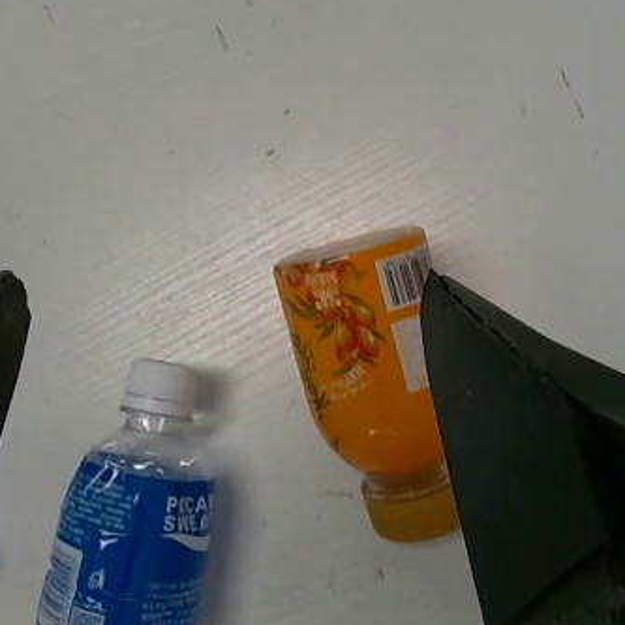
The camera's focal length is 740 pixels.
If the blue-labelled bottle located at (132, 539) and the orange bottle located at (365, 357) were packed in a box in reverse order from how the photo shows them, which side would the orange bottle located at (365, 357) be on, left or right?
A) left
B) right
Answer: A
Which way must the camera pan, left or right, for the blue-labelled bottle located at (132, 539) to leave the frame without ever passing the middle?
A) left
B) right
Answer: B
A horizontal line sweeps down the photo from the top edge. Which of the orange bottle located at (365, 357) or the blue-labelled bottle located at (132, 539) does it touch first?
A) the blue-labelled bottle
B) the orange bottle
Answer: B
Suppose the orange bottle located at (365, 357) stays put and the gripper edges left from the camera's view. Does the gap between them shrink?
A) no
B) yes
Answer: A
